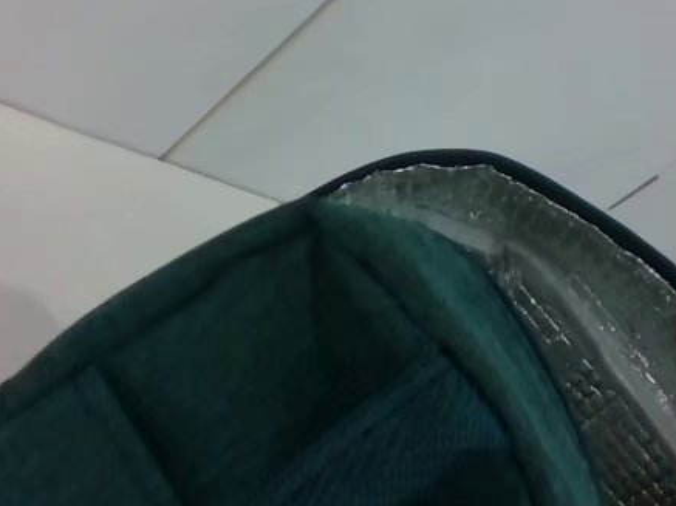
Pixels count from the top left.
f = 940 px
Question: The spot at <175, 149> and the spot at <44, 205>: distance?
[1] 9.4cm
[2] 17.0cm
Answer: 1

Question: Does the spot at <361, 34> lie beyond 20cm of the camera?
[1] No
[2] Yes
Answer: 2

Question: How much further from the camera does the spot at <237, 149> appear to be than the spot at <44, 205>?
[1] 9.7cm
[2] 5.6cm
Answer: 1

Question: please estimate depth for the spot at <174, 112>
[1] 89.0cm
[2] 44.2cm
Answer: 2

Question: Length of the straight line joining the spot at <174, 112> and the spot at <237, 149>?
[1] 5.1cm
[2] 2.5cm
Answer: 1

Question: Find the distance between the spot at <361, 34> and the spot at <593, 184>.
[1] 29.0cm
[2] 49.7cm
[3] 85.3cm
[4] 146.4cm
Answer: 1

